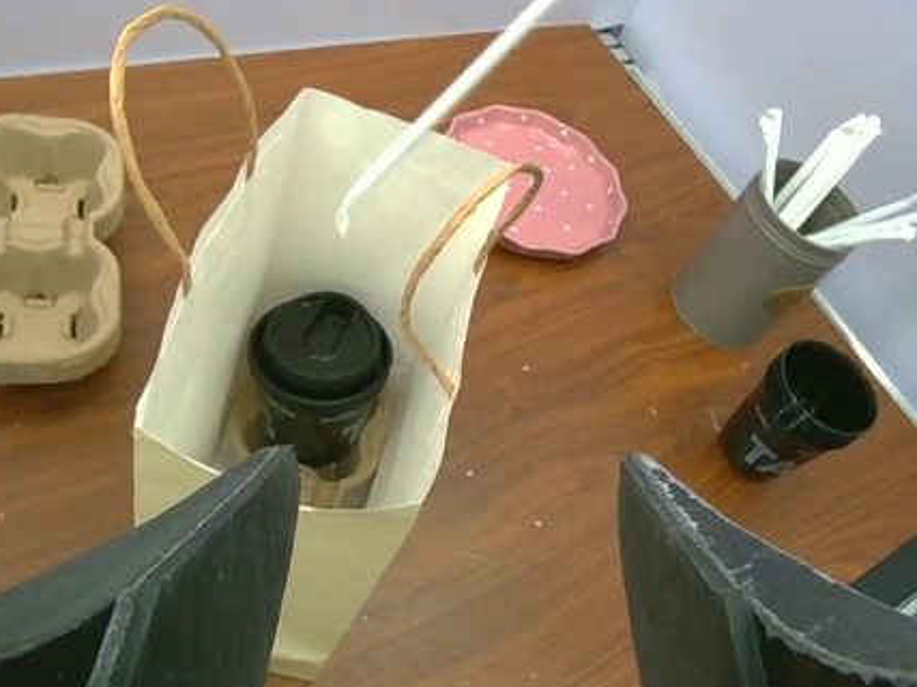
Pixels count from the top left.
How far to go forward till I'm level with the cream paper bag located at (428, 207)? Use a full sentence.

Only counting the approach direction, the cream paper bag is forward of the fingertip plane by 290 millimeters.

How much left-right adjustment before the fingers are lined up with the cream paper bag? Use a full sentence.

Laterally, the cream paper bag lies away from the gripper tips by 31 millimeters left.

